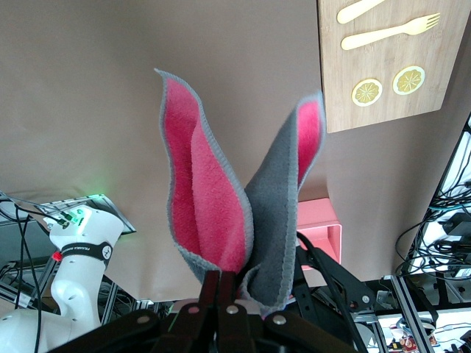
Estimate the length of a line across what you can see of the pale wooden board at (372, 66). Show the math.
Real span ≈ 25.0 cm
Edge pixels: (322, 66), (452, 66)
Span in pixels = 452 − 322 = 130 px
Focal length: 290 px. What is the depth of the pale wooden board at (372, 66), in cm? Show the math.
Distance from the camera = focal length × real span ÷ span in pixels = 290 × 25.0 ÷ 130 = 55.8 cm
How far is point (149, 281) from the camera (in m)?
1.222
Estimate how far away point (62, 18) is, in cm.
47.2
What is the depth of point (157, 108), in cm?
59.9
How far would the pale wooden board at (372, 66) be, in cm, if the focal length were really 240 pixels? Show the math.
Distance from the camera = focal length × real span ÷ span in pixels = 240 × 25.0 ÷ 130 = 46.2 cm
